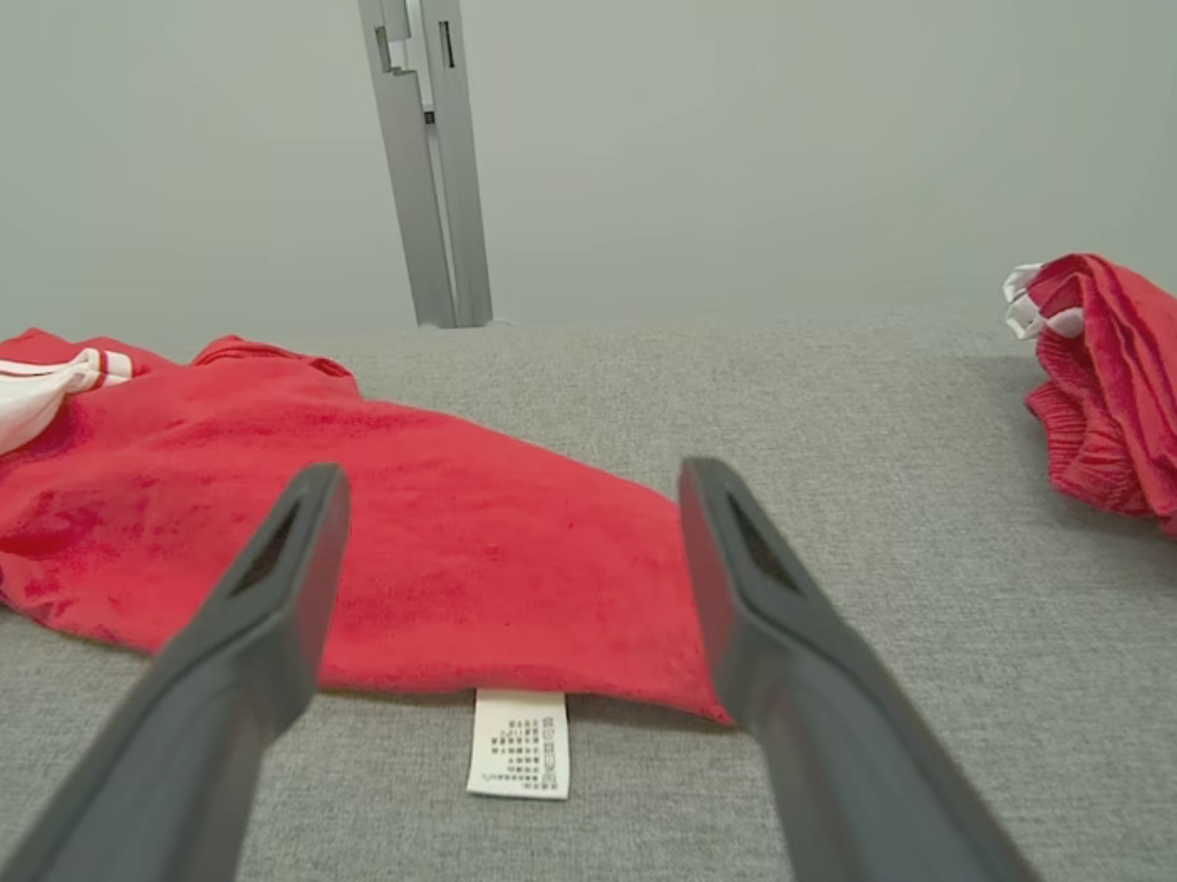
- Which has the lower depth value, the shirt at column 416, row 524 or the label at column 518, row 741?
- the label
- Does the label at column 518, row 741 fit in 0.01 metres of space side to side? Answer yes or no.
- no
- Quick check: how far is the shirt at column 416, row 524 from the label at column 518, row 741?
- 7.4 centimetres
